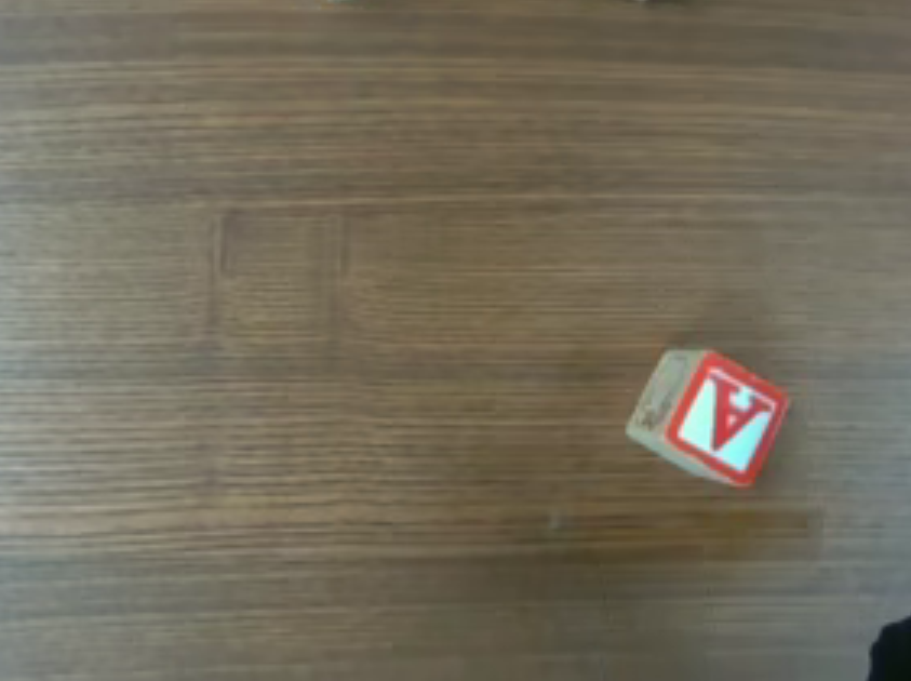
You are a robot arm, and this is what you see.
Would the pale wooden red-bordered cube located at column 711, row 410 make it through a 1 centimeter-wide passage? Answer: no
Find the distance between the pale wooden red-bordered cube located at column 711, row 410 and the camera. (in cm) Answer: roughly 29.7 centimeters
